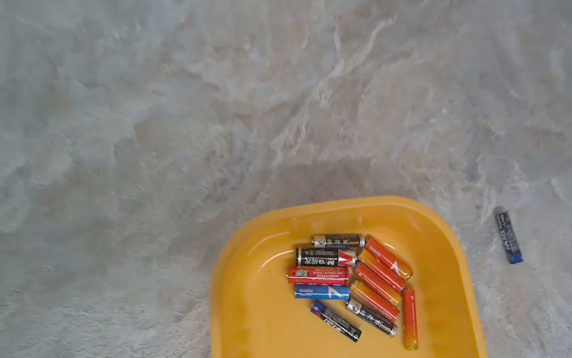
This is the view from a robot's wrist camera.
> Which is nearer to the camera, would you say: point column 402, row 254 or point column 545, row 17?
point column 402, row 254
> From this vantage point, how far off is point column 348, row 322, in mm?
around 243 millimeters
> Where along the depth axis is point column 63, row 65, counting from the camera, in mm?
around 318 millimeters
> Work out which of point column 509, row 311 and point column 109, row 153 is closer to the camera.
point column 509, row 311
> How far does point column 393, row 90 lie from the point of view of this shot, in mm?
around 300 millimeters
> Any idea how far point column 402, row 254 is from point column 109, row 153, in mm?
around 251 millimeters
